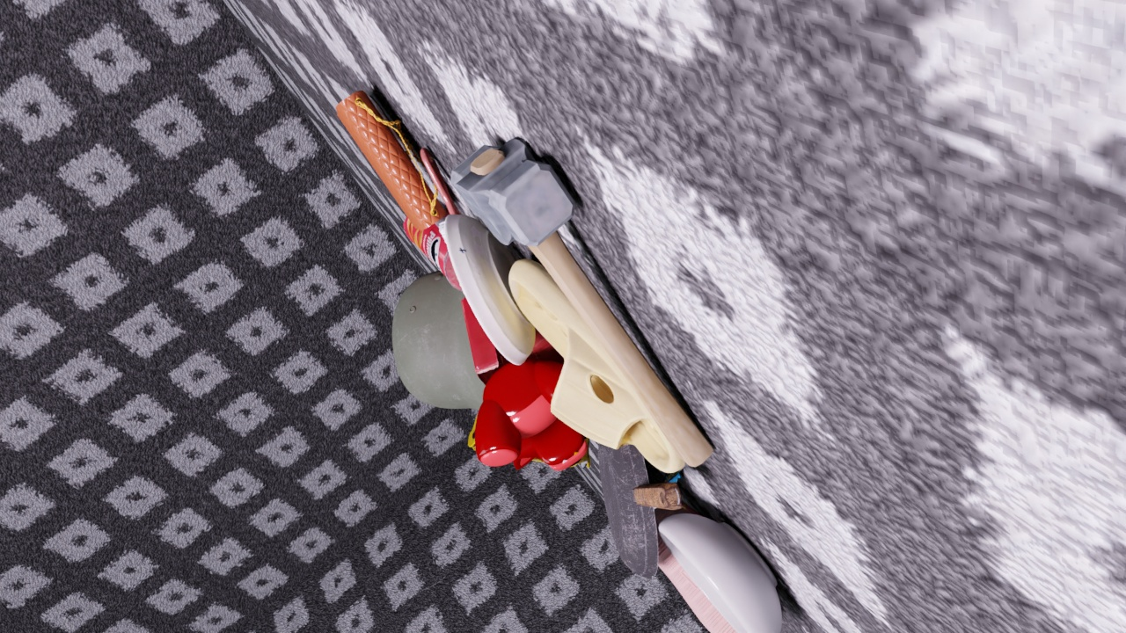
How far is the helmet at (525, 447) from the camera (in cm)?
135.8
